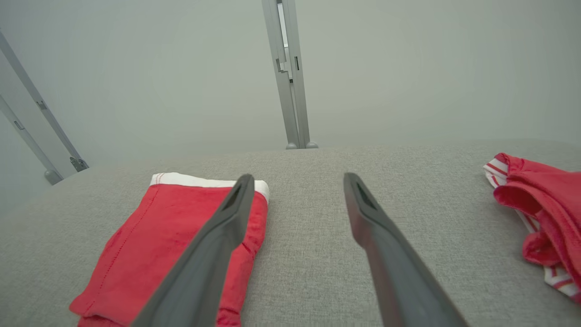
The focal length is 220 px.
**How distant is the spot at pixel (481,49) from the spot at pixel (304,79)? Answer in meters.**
Approximately 0.436 m.

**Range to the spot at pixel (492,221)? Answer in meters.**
Approximately 0.219 m.

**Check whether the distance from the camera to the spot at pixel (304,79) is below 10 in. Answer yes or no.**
No.

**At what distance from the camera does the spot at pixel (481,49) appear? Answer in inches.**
Approximately 20.5 in.

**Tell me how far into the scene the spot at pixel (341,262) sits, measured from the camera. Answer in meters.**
Approximately 0.205 m.

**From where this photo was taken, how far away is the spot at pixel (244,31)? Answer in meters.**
Approximately 0.595 m.

